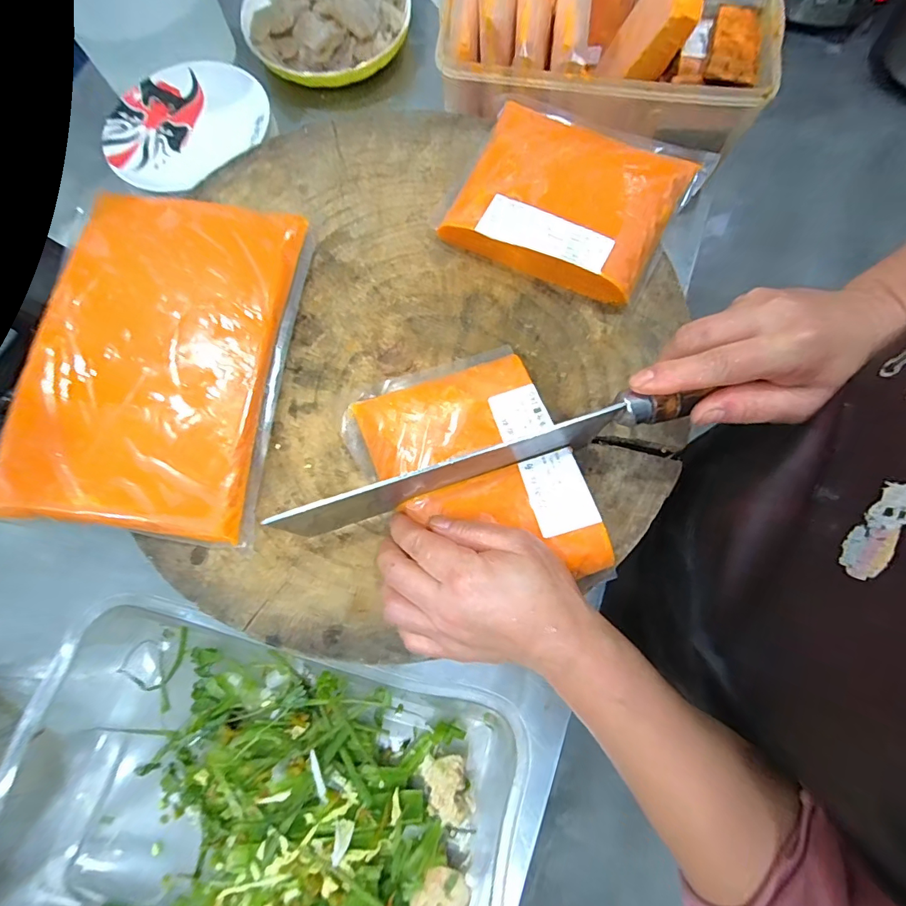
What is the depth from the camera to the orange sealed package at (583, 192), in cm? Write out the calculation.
Edge pixels: (475, 165), (661, 239)
True size across the line of sight ~ 16.2 cm
Size in the image = sqrt((661 - 475)**2 + (239 - 165)**2) = 200 px
Focal length ~ 450 px
Depth = focal length * true size / size in the image = 450 * 16.2 / 200 = 36.5 cm
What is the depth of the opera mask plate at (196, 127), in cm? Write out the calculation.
Edge pixels: (112, 171), (255, 78)
True size across the line of sight ~ 18.2 cm
Size in the image = sqrt((255 - 112)**2 + (171 - 78)**2) = 171 px
Depth = focal length * true size / size in the image = 450 * 18.2 / 171 = 47.9 cm
